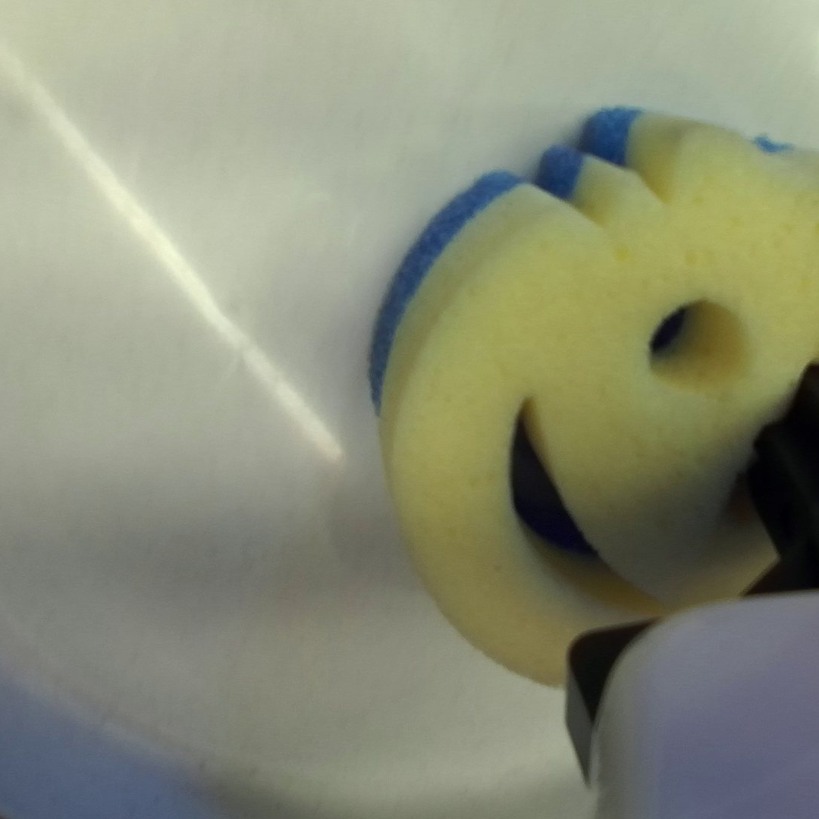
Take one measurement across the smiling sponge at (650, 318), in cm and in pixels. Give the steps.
Actual size ≈ 9.6 cm
Endpoints: (453, 626), (760, 147)
Size in the image = √((760 - 453)² + (626 - 147)²) = 569 px
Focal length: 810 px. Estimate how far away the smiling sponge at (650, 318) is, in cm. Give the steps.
Depth = focal length × actual size / size in the image = 810 × 9.6 / 569 = 13.7 cm
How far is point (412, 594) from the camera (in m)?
0.185
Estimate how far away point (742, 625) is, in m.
0.076
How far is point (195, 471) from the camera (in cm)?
16.2
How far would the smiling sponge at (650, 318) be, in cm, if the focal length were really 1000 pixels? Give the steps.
Depth = focal length × actual size / size in the image = 1000 × 9.6 / 569 = 16.9 cm
